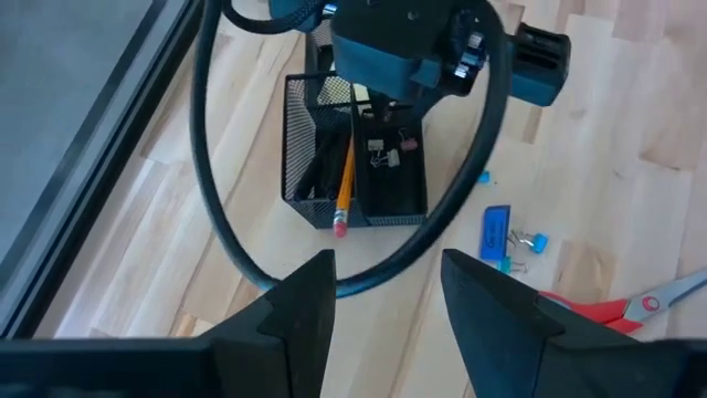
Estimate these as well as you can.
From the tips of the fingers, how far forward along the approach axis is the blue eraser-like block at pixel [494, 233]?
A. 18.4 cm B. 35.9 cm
A. 18.4 cm
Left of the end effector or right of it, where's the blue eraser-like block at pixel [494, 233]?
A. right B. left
A. right
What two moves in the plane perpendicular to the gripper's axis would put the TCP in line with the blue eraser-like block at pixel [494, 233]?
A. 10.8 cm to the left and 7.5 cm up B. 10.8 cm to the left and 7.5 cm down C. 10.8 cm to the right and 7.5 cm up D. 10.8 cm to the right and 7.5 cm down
D. 10.8 cm to the right and 7.5 cm down
